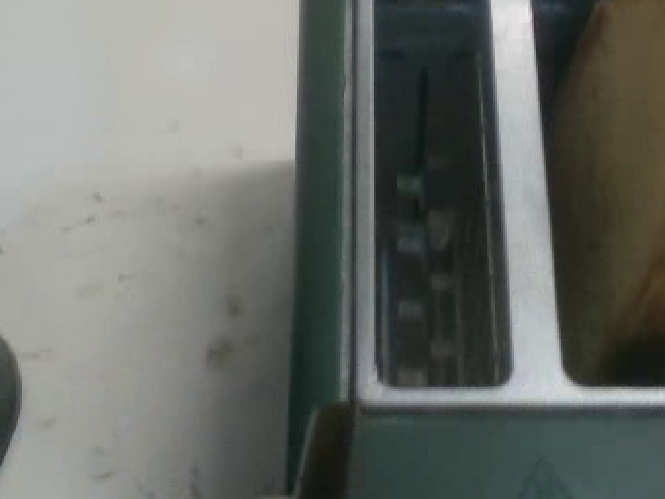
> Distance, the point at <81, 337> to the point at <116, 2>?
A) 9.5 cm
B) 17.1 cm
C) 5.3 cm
B
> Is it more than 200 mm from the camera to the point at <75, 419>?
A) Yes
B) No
A
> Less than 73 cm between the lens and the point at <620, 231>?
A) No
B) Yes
B
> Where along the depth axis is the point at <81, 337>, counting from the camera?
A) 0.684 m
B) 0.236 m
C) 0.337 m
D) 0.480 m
D
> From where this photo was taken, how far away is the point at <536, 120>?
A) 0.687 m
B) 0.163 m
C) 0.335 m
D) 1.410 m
C
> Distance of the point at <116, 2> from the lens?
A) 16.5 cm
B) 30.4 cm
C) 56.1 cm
C
